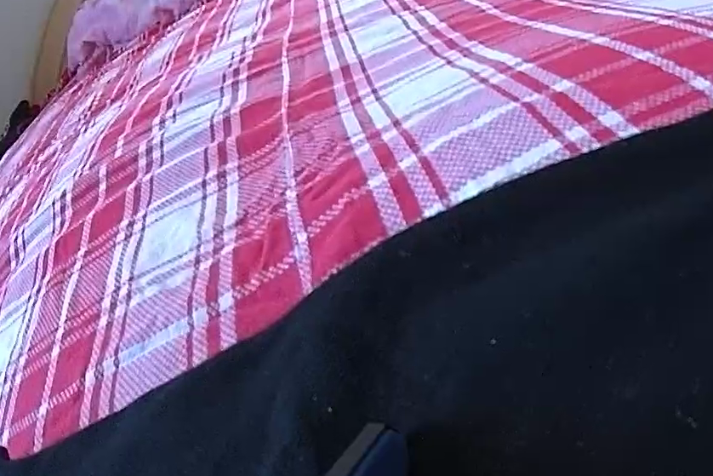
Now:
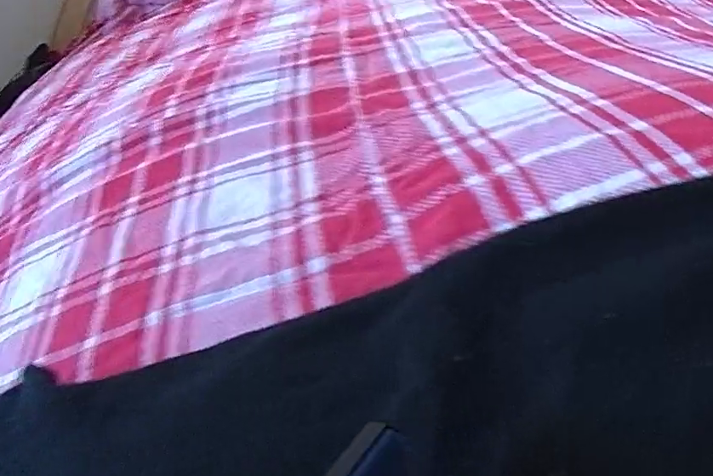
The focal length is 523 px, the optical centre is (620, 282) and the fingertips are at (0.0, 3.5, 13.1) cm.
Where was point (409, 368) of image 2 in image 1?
[282, 422]
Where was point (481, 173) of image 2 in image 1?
[386, 170]
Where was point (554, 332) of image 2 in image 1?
[434, 359]
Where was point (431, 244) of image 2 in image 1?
[328, 263]
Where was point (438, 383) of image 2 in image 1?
[312, 433]
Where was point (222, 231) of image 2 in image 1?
[151, 273]
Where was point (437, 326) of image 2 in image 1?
[312, 366]
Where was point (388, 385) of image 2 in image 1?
[266, 441]
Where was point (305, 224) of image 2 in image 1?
[223, 254]
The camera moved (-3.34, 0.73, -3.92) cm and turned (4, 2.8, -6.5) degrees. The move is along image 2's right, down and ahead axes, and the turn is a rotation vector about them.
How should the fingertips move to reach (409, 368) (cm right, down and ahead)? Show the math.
Same point in image 1: (282, 422)
Lens distortion: too large to triangulate
Depth by eye ≈ 14.3 cm
Right of the camera ≈ -6.2 cm
Down from the camera ≈ 2.5 cm
From the fingertips = (right, down, depth) − fingertips = (-6.2, 2.5, 14.3) − (0.0, 3.5, 13.1) = (-6.2, -1.0, 1.2) cm
Is that point where the fingertips would close? no
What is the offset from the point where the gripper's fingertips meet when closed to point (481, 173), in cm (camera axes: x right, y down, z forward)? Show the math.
Same point in image 1: (386, 170)
Lens distortion: too large to triangulate
Depth by eye ≈ 22.3 cm
Right of the camera ≈ -6.2 cm
Down from the camera ≈ -4.8 cm
From the fingertips = (right, down, depth) − fingertips = (-6.2, -4.8, 22.3) − (0.0, 3.5, 13.1) = (-6.2, -8.3, 9.2) cm
Is that point where the fingertips would close? no
